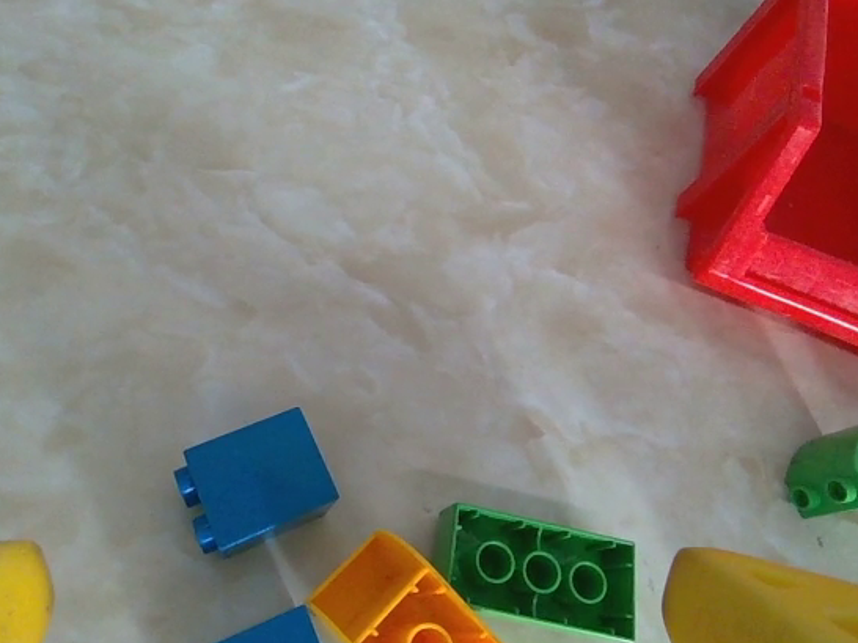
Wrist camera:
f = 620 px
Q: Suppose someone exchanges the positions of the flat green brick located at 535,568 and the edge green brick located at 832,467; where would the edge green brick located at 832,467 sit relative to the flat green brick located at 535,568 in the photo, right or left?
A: Left.
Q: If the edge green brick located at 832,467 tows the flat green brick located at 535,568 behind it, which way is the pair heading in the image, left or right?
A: Right.
